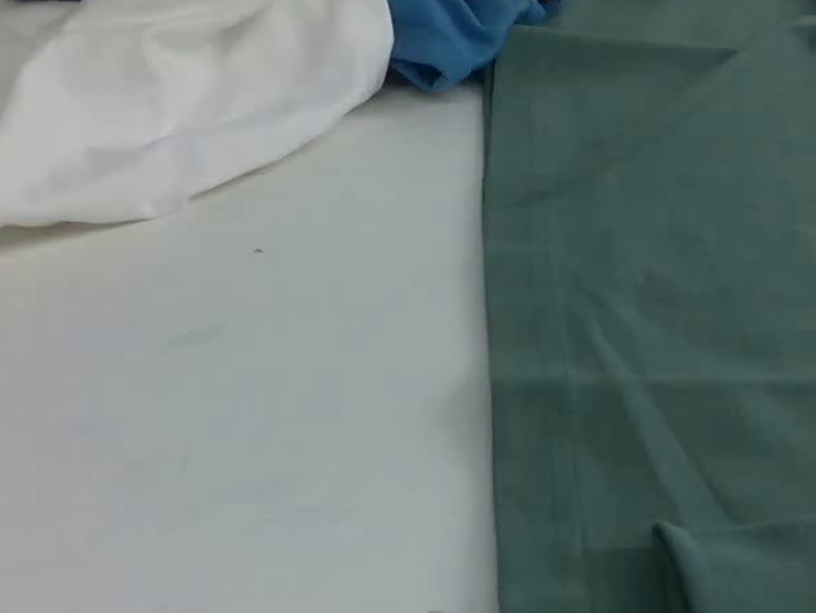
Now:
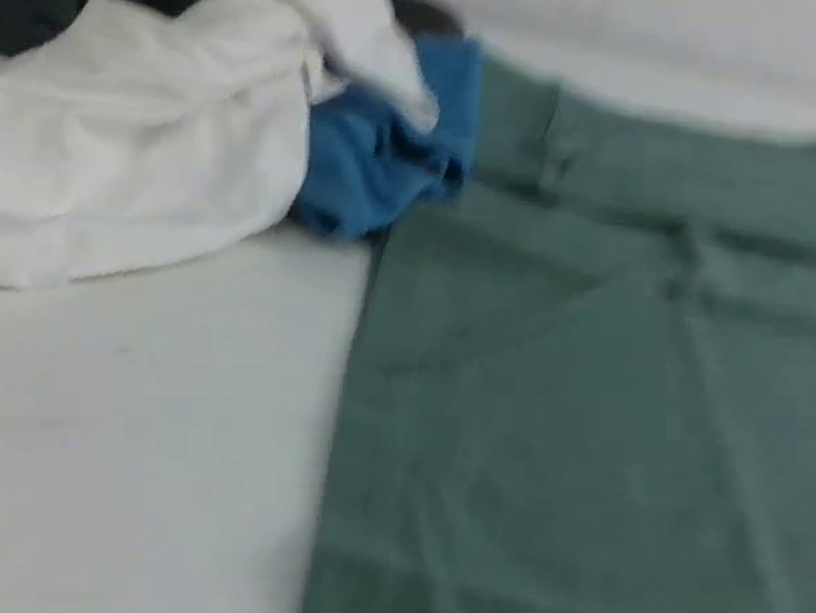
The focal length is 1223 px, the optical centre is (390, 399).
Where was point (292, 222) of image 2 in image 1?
[393, 84]
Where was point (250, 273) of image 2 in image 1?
[364, 145]
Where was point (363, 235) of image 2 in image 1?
[467, 78]
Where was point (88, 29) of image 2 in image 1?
out of view
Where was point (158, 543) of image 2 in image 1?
[333, 415]
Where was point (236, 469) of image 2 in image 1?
[395, 330]
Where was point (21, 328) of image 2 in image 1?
[155, 253]
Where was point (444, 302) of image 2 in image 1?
[570, 119]
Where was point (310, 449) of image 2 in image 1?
[464, 293]
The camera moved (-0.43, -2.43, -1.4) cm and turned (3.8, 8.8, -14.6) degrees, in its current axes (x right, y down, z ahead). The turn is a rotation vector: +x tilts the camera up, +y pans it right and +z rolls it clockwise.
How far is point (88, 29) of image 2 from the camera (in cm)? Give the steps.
Same point in image 1: out of view, so can't triangulate
Depth ≈ 45.2 cm
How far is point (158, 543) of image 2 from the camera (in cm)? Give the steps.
Same point in image 1: (333, 415)
Lens distortion: small
Without the rotation = (333, 415) rotated by (-3.8, -8.8, 14.6) degrees = (131, 457)
Shift in y = 457 - 543 = -86 px
Pixels from centre = 457 - 399 = 58 px
Depth = (focal length * move down - pixels from centre * move ahead) / shift = (1223 * (-2.43) - 58 * (-1.4)) / (-86) = (-2971.89 - (-81.2)) / (-86) = -2890.69 / (-86) = 33.6 cm
